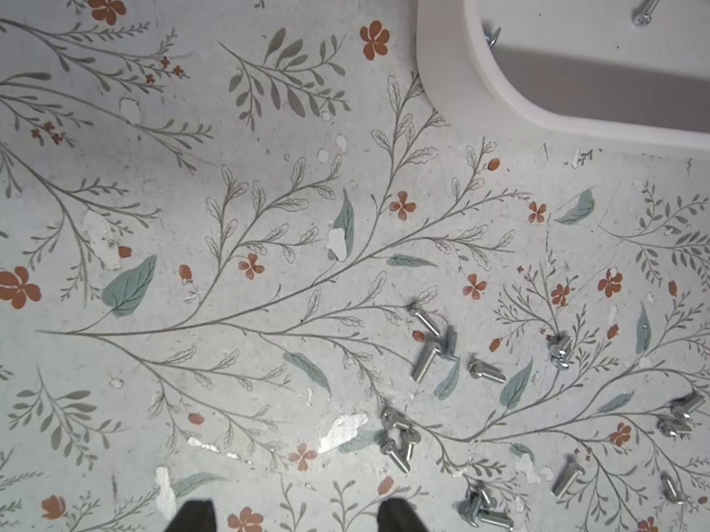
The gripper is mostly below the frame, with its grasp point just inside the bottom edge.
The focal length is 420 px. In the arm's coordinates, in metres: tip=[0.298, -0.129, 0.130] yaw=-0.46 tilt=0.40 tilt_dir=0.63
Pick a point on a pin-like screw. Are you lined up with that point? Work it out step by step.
Pin-like screw: pixel (478, 370)
Going straight down, the gripper lands at: (260, 360)
Gap right in the picture ≈ 0.121 m
Gap up in the picture ≈ -0.010 m
Picture right, in the arm's axes = (cos(yaw), sin(yaw)) = (cos(-0.46), sin(-0.46)) = (0.896, -0.444)
Picture up, in the arm's axes = (-sin(yaw), cos(yaw)) = (0.444, 0.896)
Move = gap right * picture right + gap up * picture up = 0.121 * (0.896, -0.444) + (-0.010) * (0.444, 0.896) = (0.104, -0.063) m
Goal = tip + move = (0.298, -0.129) + (0.104, -0.063) = (0.402, -0.192) m
Length of the move = sqrt(0.104^2 + (-0.063)^2) = 0.122 m
Lined up (within 0.02 m)? 0.122 >= 0.02, so no
